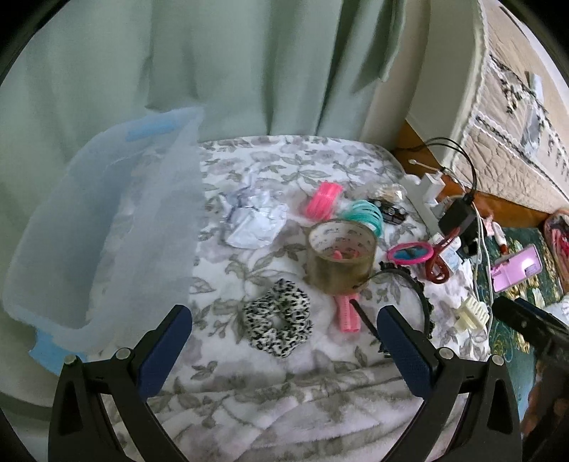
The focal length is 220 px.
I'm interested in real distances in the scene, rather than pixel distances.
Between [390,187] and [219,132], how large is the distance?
37.7 centimetres

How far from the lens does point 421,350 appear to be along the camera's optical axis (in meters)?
0.065

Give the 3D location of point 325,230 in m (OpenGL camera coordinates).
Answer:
(0.054, 0.018, -0.277)

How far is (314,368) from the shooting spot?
21.2 centimetres

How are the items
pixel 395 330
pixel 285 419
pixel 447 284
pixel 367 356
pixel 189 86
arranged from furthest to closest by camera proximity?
pixel 189 86
pixel 447 284
pixel 367 356
pixel 285 419
pixel 395 330

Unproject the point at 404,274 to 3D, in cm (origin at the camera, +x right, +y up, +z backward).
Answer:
(16.6, -4.1, -26.4)

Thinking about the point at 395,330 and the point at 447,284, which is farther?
the point at 447,284

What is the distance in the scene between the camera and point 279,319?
23.7cm

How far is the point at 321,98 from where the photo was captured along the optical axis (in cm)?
38.1

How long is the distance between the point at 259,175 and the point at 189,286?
0.242 meters

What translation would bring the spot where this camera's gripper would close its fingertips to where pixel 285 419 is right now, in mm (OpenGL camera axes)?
(2, -111, -8)

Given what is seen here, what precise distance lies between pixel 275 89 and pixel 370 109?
240mm

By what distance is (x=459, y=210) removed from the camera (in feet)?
0.854

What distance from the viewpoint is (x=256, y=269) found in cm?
28.3

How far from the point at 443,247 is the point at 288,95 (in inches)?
15.57

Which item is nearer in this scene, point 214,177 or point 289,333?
point 289,333

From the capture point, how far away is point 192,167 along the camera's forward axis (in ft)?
0.821

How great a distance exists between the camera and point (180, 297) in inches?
9.91

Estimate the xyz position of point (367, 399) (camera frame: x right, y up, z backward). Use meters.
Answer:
(0.076, -0.139, -0.148)

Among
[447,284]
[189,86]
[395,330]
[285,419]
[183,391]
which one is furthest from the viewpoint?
[189,86]

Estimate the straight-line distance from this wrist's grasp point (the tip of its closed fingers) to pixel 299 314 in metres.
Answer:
0.096

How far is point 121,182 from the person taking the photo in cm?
30.8

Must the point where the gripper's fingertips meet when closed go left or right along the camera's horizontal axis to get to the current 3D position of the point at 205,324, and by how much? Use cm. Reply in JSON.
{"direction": "left", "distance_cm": 9.3}

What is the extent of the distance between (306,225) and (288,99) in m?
0.275

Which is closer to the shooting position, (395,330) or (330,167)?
(395,330)

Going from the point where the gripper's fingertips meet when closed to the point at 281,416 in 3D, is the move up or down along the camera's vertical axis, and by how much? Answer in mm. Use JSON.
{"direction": "down", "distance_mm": 110}

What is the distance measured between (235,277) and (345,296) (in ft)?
0.456
